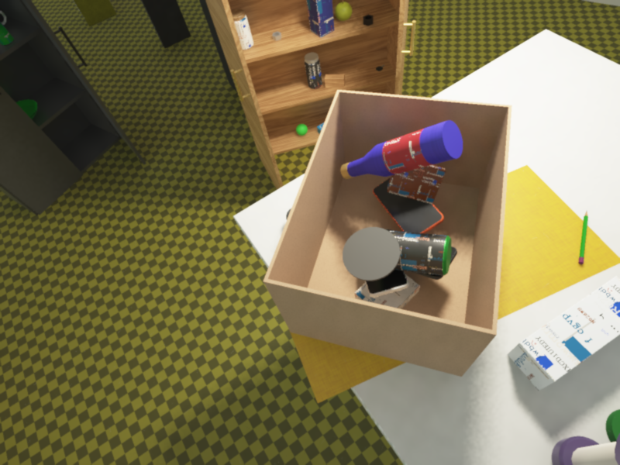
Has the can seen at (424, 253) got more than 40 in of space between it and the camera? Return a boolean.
False
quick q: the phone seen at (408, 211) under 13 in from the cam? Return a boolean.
False
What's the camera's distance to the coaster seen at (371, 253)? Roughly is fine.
26 in
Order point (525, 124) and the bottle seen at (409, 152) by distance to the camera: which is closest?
The bottle seen at (409, 152)
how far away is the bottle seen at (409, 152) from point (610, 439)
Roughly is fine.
20 in
